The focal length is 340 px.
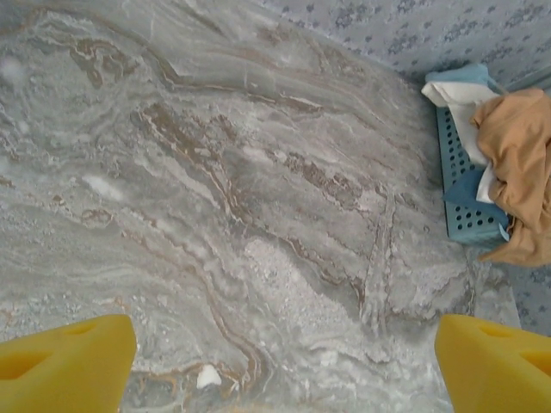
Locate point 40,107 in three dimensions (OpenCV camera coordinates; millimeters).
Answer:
(-188, -78, 262)

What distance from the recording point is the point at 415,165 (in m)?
0.530

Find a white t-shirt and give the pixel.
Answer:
(448, 92)

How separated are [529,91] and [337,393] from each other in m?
0.460

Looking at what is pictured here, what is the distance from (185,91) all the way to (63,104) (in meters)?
0.109

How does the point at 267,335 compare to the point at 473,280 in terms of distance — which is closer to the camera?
the point at 267,335

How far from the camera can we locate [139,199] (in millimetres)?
286

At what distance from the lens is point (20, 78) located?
0.259 m

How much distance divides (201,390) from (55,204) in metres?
0.186

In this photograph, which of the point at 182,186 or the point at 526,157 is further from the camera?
the point at 526,157

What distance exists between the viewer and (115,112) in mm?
294

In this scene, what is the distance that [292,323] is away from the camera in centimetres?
33.8

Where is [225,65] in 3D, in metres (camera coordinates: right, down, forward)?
(-0.060, -0.157, 0.373)

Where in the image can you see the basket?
(459, 170)

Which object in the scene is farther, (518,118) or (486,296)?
(486,296)

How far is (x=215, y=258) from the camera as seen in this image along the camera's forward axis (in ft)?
1.019

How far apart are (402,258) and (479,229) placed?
0.443 ft

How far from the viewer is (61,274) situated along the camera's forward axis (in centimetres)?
24.2

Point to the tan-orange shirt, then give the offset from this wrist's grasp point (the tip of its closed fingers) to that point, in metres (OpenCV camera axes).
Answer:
(521,163), offset (0.317, -0.093, 0.348)

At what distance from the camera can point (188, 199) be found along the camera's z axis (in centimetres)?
31.1
